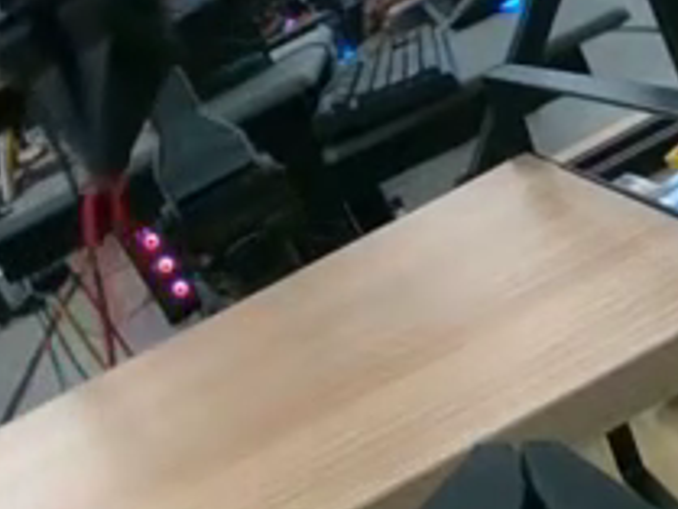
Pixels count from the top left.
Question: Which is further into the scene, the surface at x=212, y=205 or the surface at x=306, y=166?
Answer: The surface at x=306, y=166.

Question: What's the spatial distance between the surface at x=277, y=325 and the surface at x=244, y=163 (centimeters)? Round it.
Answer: 42 centimeters.

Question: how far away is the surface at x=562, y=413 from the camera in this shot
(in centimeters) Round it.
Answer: 21 centimeters.

